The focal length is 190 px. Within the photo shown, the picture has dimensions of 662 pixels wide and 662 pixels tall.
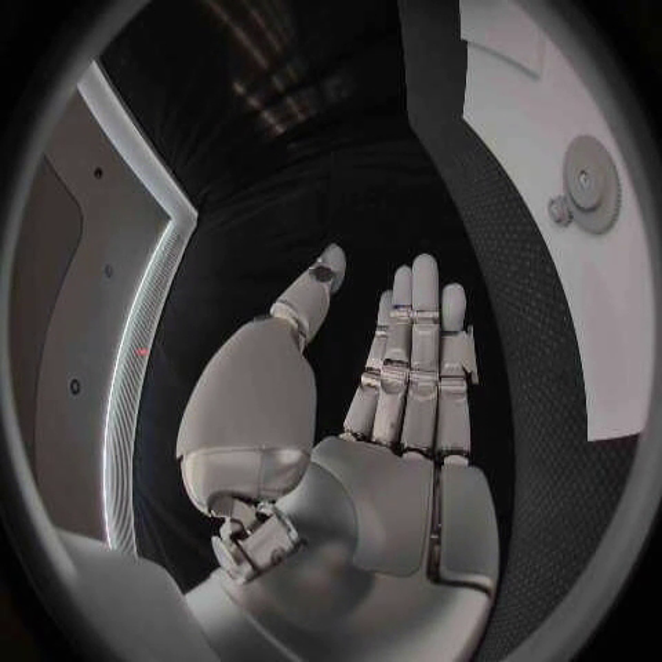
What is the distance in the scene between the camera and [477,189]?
7.80 inches

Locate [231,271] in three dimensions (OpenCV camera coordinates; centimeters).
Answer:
(-49.5, -23.5, 81.5)

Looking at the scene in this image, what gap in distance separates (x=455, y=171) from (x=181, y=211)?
1959 mm

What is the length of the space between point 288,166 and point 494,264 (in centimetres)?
112.0

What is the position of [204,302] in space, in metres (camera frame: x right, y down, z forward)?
(-0.663, -0.120, 0.835)

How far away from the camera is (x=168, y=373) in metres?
0.811

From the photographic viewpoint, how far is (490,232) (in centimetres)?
19.1

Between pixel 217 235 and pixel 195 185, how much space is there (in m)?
0.746

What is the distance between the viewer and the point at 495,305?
0.200 metres

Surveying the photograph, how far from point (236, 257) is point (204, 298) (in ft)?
0.812

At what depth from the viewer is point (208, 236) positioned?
1.073m

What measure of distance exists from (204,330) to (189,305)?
289 mm

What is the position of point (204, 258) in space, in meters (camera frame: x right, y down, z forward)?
(-0.812, -0.369, 0.994)

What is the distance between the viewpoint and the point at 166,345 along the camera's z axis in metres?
0.910

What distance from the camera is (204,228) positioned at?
116.3 cm

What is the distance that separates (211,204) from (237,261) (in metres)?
0.918

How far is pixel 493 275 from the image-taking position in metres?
0.199

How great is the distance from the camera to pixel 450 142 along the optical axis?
23.3cm
